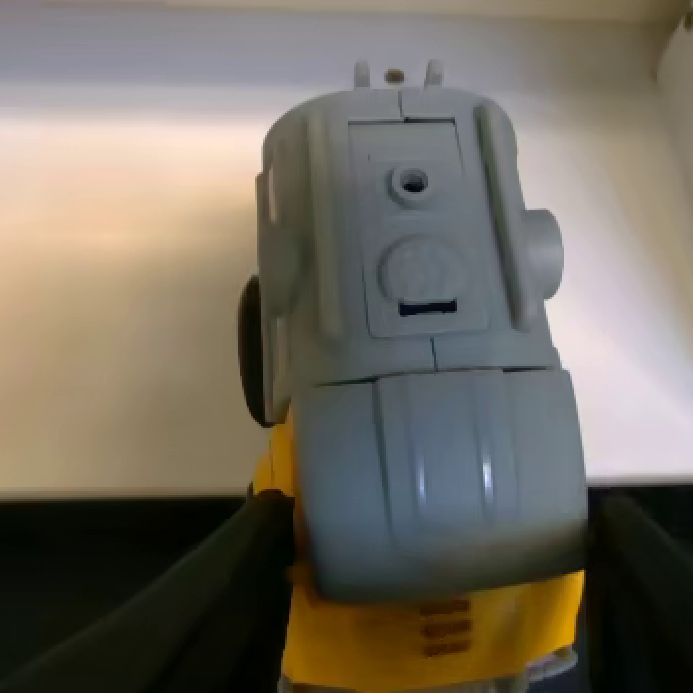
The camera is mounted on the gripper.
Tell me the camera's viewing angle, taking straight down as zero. roughly 24 deg
